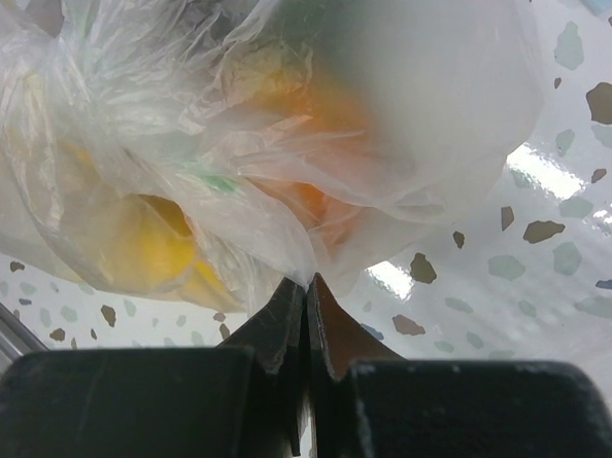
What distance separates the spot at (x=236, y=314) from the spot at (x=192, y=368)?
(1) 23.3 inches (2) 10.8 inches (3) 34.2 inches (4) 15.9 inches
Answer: (2) 10.8 inches
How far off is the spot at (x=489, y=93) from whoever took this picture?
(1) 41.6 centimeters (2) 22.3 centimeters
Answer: (2) 22.3 centimeters
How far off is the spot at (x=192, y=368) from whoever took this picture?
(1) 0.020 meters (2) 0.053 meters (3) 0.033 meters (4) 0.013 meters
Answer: (3) 0.033 meters
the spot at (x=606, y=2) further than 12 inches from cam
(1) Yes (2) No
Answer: (2) No
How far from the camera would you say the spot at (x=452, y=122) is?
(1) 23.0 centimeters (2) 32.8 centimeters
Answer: (1) 23.0 centimeters
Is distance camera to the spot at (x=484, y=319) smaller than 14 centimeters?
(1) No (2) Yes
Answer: (1) No
